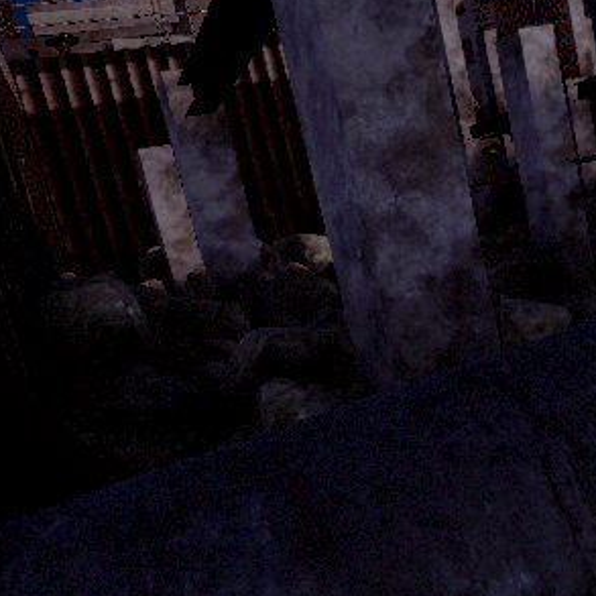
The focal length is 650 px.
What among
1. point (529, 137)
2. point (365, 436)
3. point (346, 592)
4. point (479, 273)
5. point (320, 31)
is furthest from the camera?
point (529, 137)

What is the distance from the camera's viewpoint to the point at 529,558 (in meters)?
1.04

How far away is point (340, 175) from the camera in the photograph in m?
3.29

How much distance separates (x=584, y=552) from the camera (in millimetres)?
1061

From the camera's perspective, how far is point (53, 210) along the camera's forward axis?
16.6 metres

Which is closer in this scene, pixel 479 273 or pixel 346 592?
pixel 346 592

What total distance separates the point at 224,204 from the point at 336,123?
494cm

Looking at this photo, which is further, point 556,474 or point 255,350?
point 255,350

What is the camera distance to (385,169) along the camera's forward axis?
3153 mm

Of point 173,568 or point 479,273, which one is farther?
point 479,273

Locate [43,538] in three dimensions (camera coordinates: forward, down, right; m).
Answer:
(1.08, 0.38, -0.39)

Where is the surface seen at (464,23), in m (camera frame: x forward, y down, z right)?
(52.69, -22.52, 14.02)

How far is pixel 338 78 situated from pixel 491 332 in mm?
1494

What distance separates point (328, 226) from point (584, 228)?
282 inches

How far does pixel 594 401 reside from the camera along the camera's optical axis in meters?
1.20

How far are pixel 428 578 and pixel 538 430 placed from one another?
35cm

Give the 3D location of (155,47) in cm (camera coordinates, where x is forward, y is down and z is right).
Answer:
(1725, -630, -345)

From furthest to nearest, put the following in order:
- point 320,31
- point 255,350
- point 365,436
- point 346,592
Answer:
point 255,350 → point 320,31 → point 365,436 → point 346,592

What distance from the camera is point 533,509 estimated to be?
1.07m

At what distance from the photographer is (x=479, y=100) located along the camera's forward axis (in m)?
52.9

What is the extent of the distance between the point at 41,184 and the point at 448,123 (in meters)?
13.4

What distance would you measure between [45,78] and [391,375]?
15.7 m

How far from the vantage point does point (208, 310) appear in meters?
7.53
